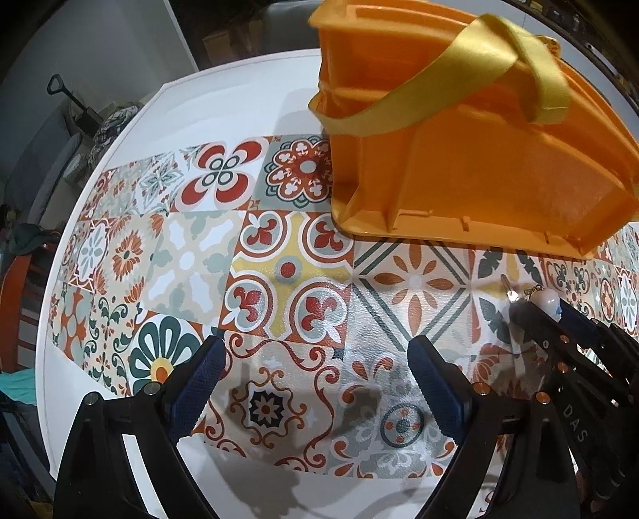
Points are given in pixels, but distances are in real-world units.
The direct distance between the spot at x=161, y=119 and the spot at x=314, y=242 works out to 38 cm.
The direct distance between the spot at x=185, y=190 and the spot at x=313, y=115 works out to 16 cm.
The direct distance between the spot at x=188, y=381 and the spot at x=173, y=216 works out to 19 cm.
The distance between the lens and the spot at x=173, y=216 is 21 cm.
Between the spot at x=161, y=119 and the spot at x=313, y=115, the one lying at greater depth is the spot at x=161, y=119.
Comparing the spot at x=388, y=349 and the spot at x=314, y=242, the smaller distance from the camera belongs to the spot at x=388, y=349.
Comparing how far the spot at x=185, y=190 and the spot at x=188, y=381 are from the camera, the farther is the spot at x=185, y=190.
